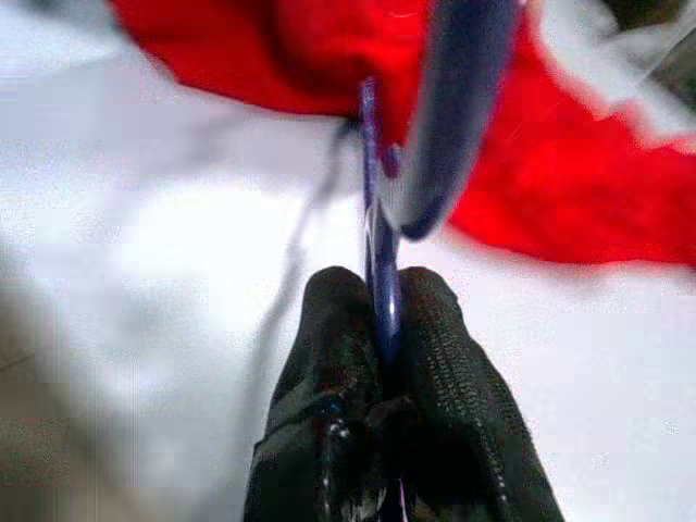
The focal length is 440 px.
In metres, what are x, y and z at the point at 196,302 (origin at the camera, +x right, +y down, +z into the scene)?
(-0.053, 0.016, 0.154)

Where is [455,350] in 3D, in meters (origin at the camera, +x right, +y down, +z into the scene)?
(0.016, 0.014, 0.066)

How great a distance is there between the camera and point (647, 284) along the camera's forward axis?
28.8 centimetres

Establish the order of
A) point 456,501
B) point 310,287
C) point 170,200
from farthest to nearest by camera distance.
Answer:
point 170,200, point 310,287, point 456,501

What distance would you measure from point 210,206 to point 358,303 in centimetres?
12.3

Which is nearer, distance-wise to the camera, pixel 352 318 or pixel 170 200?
pixel 352 318

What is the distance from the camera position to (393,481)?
63 millimetres

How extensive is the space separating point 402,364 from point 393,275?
0.051 feet

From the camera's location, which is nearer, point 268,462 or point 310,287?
point 268,462

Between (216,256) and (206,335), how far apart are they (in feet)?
0.110

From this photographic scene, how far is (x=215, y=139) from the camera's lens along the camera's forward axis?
204mm

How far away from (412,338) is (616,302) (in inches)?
9.57

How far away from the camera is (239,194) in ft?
0.626

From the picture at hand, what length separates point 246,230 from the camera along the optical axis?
0.181 m

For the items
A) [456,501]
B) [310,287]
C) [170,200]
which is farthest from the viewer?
[170,200]

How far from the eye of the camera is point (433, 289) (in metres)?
0.081

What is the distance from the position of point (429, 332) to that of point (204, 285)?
4.37 inches

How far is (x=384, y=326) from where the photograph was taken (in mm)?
73

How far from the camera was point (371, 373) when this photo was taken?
0.219 ft

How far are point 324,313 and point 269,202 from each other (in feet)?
0.425

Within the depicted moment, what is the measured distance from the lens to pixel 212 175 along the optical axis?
191mm

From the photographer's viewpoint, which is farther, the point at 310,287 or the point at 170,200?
the point at 170,200

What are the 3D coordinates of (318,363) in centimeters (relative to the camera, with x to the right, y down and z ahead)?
(-0.4, 1.5, 6.4)
